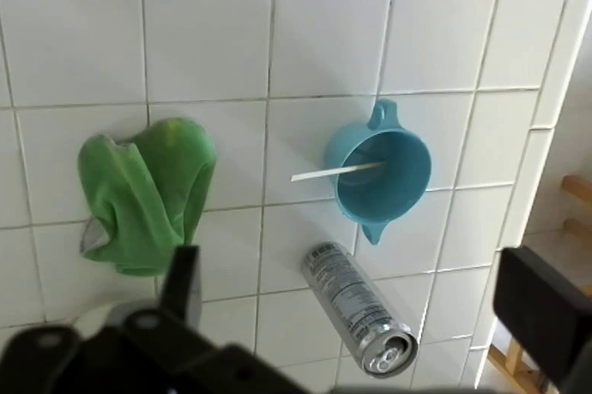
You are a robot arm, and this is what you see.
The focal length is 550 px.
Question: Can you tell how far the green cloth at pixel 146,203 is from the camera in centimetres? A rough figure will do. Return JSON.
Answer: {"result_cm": 49}

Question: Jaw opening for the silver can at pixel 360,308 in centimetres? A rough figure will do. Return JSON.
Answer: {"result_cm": 5}

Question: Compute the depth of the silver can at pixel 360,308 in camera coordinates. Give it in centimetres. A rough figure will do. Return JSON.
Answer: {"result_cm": 50}

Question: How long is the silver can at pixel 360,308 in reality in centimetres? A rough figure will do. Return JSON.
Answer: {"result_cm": 16}

